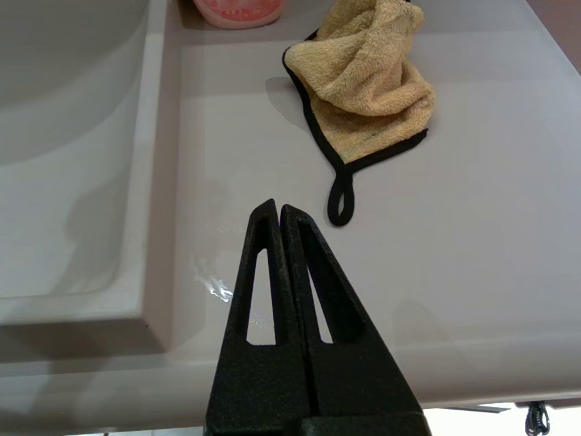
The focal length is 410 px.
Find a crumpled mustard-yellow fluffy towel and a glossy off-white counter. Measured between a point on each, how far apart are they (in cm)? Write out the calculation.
Crumpled mustard-yellow fluffy towel: at (363, 96), depth ~ 30.4 cm
Glossy off-white counter: at (481, 256), depth ~ 28.7 cm
Offset in the image plane ~ 14.1 cm
Depth offset = 30.4 - 28.7 = 1.7 cm
Straight-line distance = sqrt(offset in the image plane**2 + depth offset**2) = sqrt(14.1**2 + 1.7**2) = 14.2 cm
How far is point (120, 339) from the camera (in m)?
0.238
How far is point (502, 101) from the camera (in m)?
0.362
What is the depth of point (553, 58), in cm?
38.8
